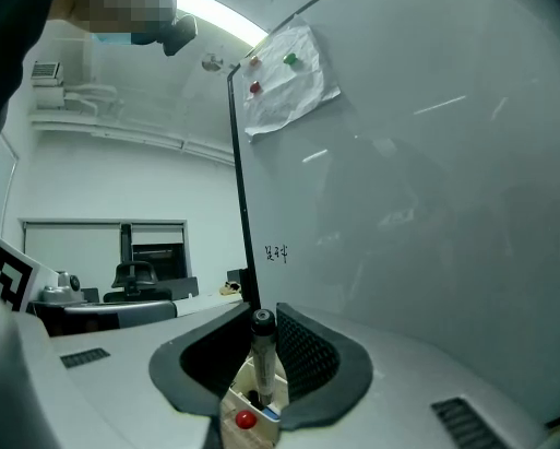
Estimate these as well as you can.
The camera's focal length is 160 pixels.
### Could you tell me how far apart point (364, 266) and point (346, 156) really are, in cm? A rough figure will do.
14

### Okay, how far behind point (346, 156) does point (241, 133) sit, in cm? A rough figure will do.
14

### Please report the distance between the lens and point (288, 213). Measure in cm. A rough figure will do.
26

